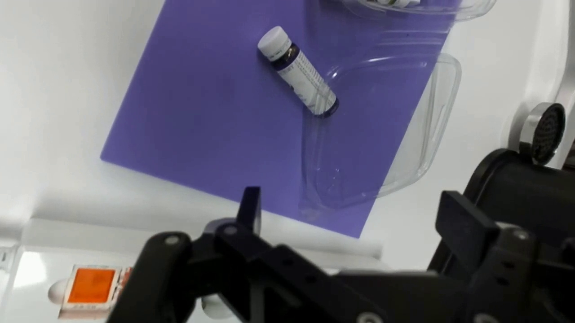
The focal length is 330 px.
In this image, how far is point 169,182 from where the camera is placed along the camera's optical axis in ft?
0.780

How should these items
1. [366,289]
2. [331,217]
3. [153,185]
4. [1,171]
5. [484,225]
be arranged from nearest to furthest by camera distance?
[366,289]
[484,225]
[1,171]
[153,185]
[331,217]

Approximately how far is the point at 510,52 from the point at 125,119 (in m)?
0.459

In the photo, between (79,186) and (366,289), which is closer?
(366,289)

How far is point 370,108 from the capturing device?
320mm

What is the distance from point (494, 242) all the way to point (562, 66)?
554mm

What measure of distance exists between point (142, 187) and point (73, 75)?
0.081 m

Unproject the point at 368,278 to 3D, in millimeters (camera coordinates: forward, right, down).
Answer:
(95, 23, 33)

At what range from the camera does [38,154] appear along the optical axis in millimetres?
195

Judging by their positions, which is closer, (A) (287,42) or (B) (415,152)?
(A) (287,42)

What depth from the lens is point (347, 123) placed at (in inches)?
12.18

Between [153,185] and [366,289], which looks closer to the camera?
[366,289]

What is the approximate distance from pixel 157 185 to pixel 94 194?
39mm

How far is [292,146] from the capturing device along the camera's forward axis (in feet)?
0.932

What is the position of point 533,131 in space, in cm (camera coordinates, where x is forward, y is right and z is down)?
(43.8, 32.4, -4.3)

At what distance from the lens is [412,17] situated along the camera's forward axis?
12.62 inches

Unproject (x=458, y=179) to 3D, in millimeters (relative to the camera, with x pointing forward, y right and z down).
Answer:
(431, 221, 21)

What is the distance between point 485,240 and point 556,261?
0.069 ft

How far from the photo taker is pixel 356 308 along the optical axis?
2.88 inches

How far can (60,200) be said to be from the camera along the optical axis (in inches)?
8.10

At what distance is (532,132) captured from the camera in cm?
43.8

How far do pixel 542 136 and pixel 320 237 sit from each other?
0.360 meters

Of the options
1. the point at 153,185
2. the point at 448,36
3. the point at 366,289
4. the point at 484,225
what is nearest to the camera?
the point at 366,289
